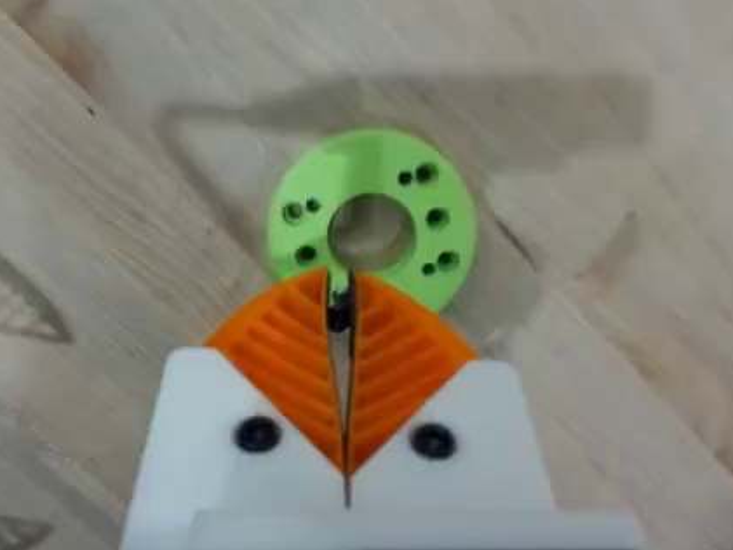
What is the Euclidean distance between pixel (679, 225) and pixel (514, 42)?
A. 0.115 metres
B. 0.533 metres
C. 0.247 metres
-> A.
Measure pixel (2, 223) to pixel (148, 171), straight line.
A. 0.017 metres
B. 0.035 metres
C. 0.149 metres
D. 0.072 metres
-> D.
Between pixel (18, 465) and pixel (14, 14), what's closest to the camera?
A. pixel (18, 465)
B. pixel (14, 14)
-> B.
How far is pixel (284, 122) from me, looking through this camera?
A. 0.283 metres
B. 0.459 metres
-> A.
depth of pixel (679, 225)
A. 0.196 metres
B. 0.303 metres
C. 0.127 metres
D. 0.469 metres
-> B.
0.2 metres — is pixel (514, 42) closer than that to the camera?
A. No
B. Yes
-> A.
